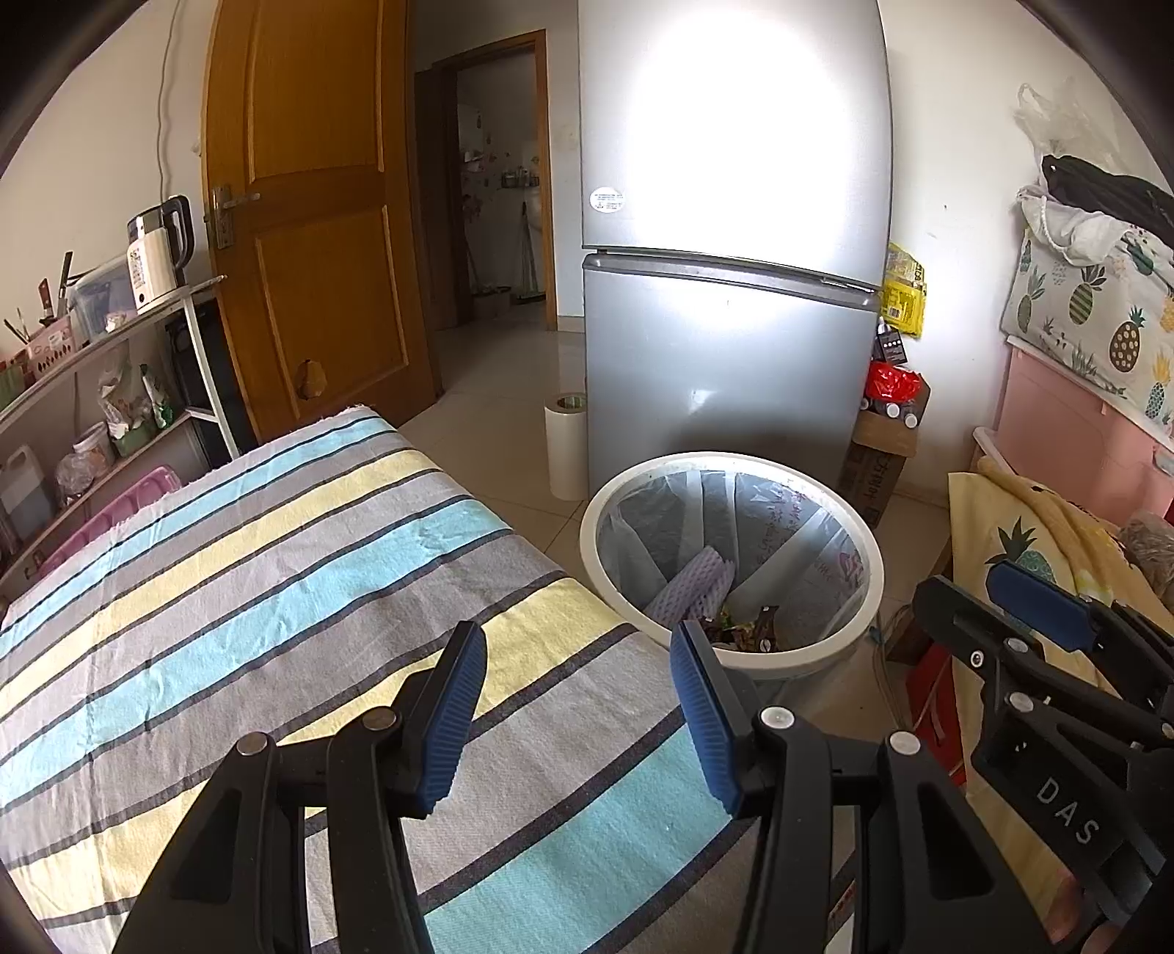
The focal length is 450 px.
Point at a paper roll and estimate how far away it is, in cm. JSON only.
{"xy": [569, 409], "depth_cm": 103.5}
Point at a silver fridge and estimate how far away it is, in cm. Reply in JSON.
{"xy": [703, 316], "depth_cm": 63.0}
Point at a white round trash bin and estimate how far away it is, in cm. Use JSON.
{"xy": [797, 551], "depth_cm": 40.0}
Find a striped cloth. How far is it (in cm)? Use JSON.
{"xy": [279, 594], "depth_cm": 23.1}
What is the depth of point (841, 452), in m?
0.658
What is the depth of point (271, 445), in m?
0.389
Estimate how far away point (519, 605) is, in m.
0.228
